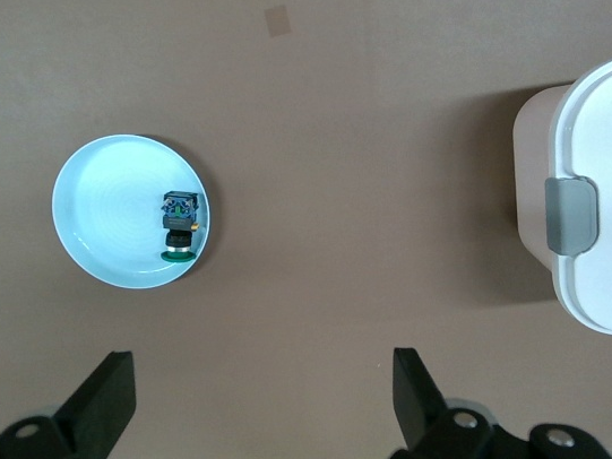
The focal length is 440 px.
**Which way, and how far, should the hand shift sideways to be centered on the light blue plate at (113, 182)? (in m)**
0.205 m left

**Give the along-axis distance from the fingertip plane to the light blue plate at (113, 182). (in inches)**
14.2 in

